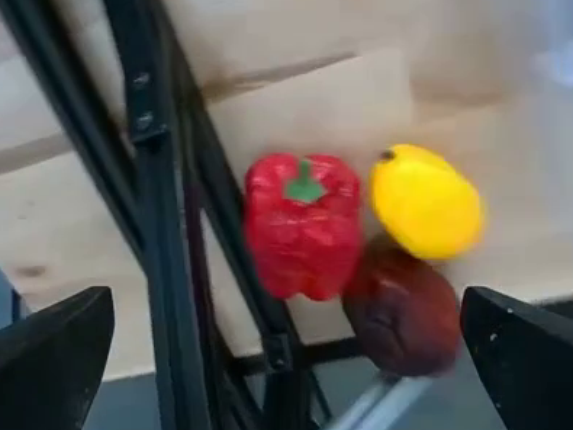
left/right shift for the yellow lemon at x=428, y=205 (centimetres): 8 to the right
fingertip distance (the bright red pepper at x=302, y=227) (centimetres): 14
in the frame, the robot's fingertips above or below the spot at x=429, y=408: above
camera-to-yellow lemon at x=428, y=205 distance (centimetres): 24
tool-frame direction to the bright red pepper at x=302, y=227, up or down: down
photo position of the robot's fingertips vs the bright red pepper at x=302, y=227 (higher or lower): lower
